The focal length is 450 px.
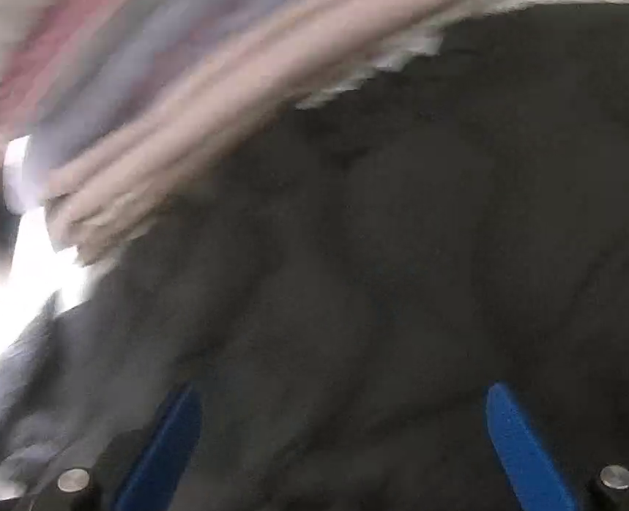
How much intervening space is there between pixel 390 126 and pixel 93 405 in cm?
26.8

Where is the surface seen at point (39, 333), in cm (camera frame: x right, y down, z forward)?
(-27.6, 7.3, 38.7)

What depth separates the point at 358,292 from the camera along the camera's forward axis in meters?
0.20

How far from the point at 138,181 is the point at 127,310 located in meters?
0.15

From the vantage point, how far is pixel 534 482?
7.9cm

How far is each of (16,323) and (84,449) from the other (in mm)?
485

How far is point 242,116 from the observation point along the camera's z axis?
341 millimetres

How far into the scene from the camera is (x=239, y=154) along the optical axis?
333mm

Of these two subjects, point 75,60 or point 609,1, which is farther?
point 75,60

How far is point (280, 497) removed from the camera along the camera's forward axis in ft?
0.52

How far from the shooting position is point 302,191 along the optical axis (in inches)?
10.26

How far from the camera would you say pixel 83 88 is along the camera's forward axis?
0.37m

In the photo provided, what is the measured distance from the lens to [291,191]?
26.5 centimetres

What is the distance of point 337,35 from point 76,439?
1.100 feet

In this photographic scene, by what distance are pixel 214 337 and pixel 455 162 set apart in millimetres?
155

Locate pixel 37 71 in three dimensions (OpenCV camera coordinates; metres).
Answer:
(-0.262, -0.174, 0.342)

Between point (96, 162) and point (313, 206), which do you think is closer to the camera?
point (313, 206)

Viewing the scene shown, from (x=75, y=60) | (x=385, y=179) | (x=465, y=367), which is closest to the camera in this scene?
(x=465, y=367)

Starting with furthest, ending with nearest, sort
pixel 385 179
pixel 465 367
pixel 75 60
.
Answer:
pixel 75 60, pixel 385 179, pixel 465 367

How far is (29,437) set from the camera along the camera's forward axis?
30.1cm

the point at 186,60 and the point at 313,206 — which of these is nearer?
the point at 313,206

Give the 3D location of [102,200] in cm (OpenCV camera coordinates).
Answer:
(-21.6, -5.8, 42.2)
